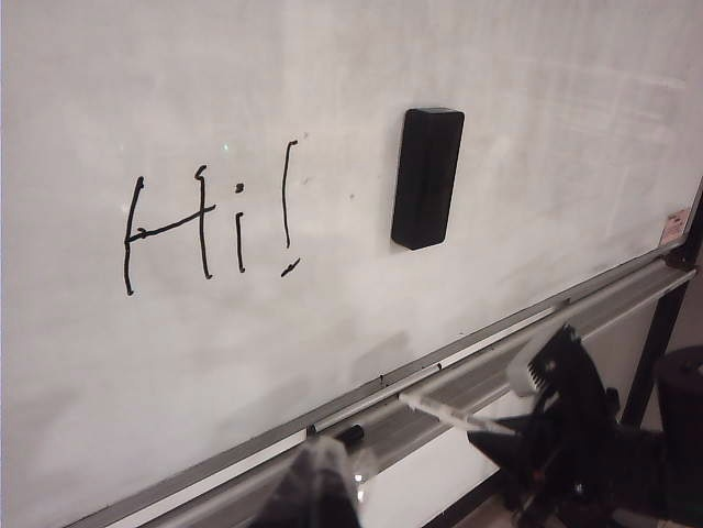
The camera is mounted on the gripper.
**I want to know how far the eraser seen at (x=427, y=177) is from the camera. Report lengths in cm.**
43.1 cm

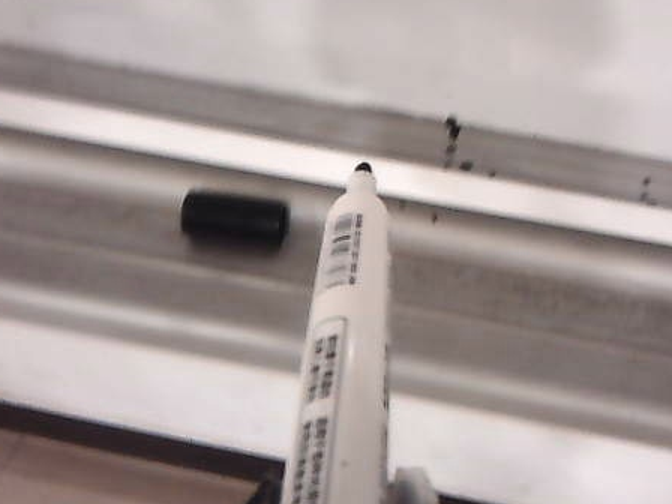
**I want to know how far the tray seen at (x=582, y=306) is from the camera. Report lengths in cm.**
21.0 cm

